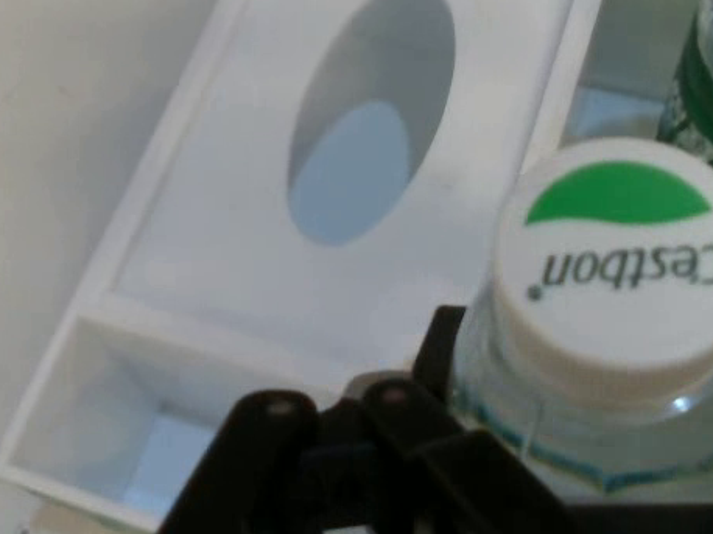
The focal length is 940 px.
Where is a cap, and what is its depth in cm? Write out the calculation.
Location: (629, 254)
Edges: (628, 139), (628, 407)
Apparent size = 407 − 139 = 268 px
True size ≈ 3.7 cm
Depth = focal length × true size / apparent size = 940 × 3.7 / 268 = 13.0 cm
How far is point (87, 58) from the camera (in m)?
0.370
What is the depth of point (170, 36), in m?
0.371
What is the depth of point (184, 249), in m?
0.245
